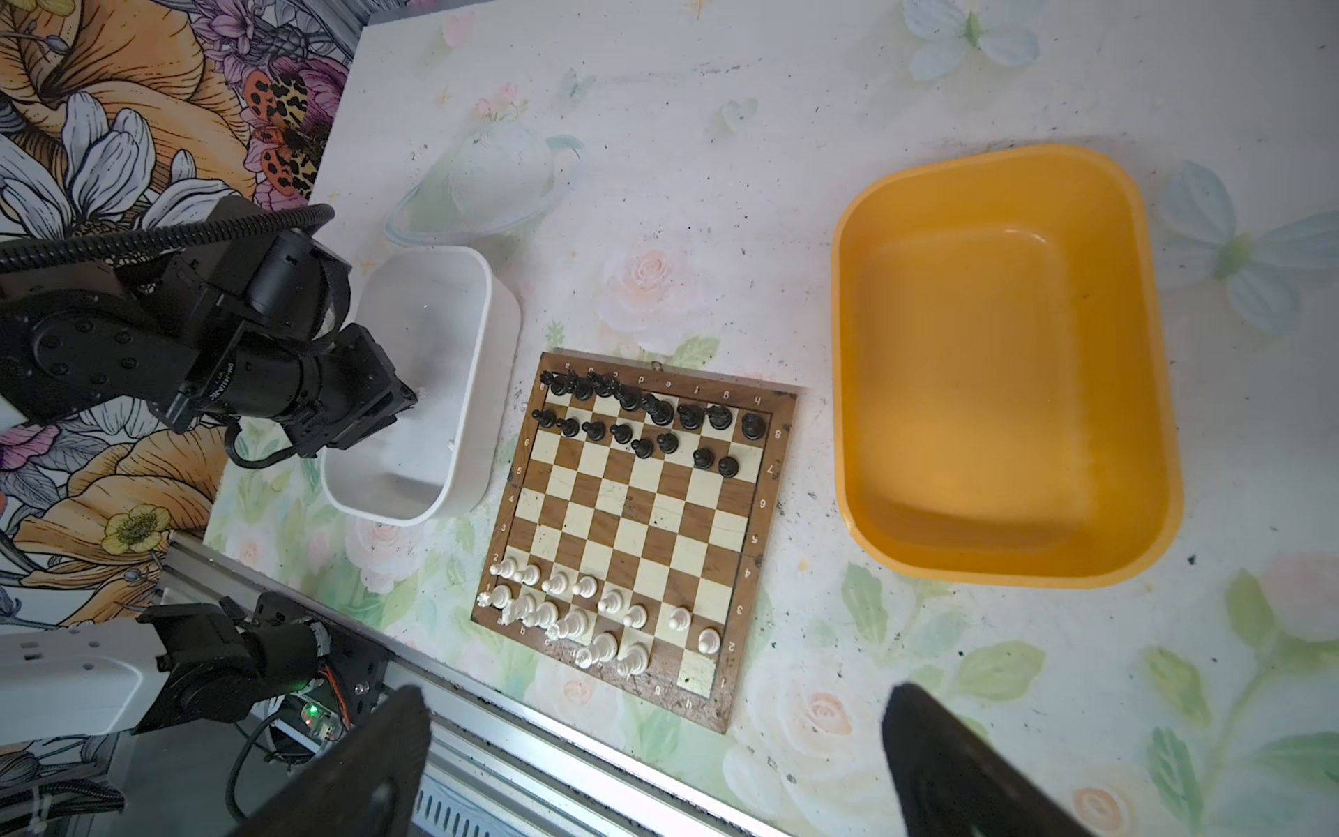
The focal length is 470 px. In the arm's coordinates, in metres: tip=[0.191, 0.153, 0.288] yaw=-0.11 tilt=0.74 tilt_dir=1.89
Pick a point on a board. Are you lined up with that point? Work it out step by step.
Board: pixel (657, 527)
Spot straight below the gripper: (783, 585)
Error right in the image ≈ -0.094 m
Error up in the image ≈ 0.042 m
Image right, in the arm's axes = (cos(yaw), sin(yaw)) = (cos(-0.11), sin(-0.11)) = (0.994, -0.110)
Image up, in the arm's axes = (-sin(yaw), cos(yaw)) = (0.110, 0.994)
Move = error right * image right + error up * image up = -0.094 * (0.994, -0.110) + 0.042 * (0.110, 0.994) = (-0.089, 0.052) m
Goal = tip + move = (0.191, 0.153) + (-0.089, 0.052) = (0.102, 0.205) m
Length of the move = sqrt((-0.089)^2 + 0.052^2) = 0.103 m
Lined up (within 0.02 m)? 0.103 >= 0.02, so no
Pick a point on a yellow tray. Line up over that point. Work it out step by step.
Yellow tray: pixel (1011, 469)
Spot straight below the gripper: (783, 585)
Error right in the image ≈ 0.154 m
Error up in the image ≈ 0.075 m
Image right, in the arm's axes = (cos(yaw), sin(yaw)) = (cos(-0.11), sin(-0.11)) = (0.994, -0.110)
Image up, in the arm's axes = (-sin(yaw), cos(yaw)) = (0.110, 0.994)
Move = error right * image right + error up * image up = 0.154 * (0.994, -0.110) + 0.075 * (0.110, 0.994) = (0.161, 0.058) m
Goal = tip + move = (0.191, 0.153) + (0.161, 0.058) = (0.352, 0.211) m
Length of the move = sqrt(0.161^2 + 0.058^2) = 0.171 m
Lined up before the move (within 0.02 m)? 0.171 >= 0.02, so no
